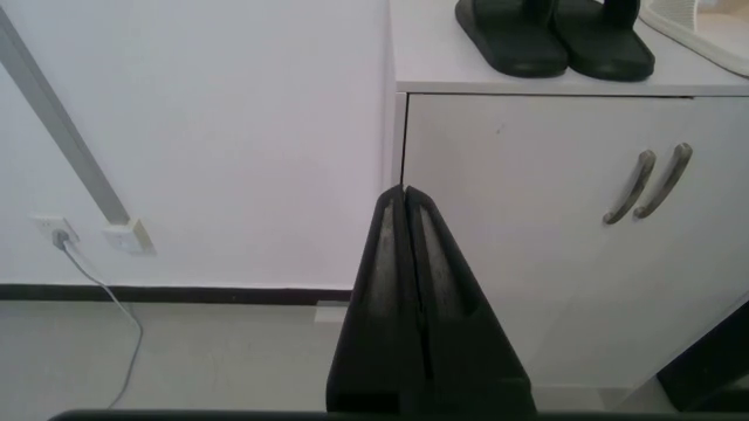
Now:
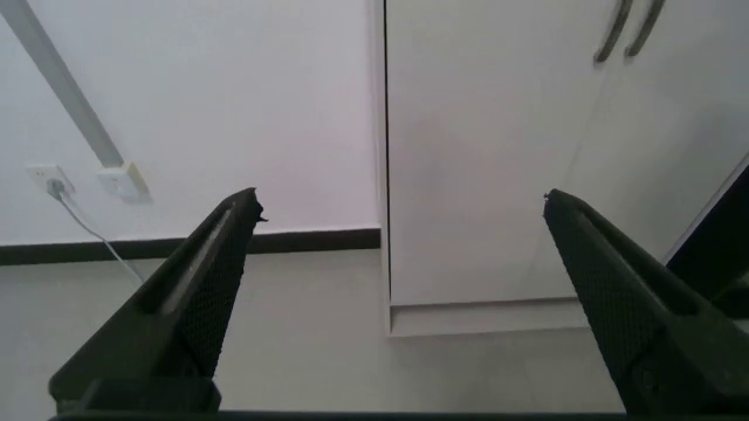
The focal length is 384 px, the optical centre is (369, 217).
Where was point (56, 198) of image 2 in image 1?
[60, 248]
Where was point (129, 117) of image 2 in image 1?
[137, 182]
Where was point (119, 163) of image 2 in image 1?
[126, 220]
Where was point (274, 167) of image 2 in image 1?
[279, 233]
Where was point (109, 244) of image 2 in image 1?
[107, 288]
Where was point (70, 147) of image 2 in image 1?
[77, 204]
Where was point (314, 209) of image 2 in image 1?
[315, 270]
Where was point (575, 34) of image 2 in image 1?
[588, 200]
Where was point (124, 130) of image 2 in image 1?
[132, 192]
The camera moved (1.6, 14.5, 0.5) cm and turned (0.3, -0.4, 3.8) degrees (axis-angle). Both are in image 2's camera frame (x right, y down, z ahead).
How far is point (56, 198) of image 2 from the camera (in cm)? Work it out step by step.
In image 1: (60, 248)
Lens distortion: small
Corrected for the turn = (60, 248) rotated by (-0.3, 0.4, -3.8) degrees = (67, 270)
Parallax in y = 270 - 198 = 72 px
Pixels from centre = 270 - 217 = 53 px
Depth = (focal length × move down - pixels from centre × move ahead) / parallax = (384 × 14.5 - 53 × 0.5) / 72 = (5568 - 26.5) / 72 = 5541.5 / 72 = 77.0 cm
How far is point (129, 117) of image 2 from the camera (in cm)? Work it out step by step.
In image 1: (137, 182)
Lens distortion: small
Corrected for the turn = (137, 182) rotated by (-0.3, 0.4, -3.8) degrees = (139, 199)
Parallax in y = 199 - 117 = 82 px
Pixels from centre = 199 - 217 = -18 px
Depth = (focal length × move down - pixels from centre × move ahead) / parallax = (384 × 14.5 - (-18) × 0.5) / 82 = (5568 - (-9)) / 82 = 5577 / 82 = 68.0 cm
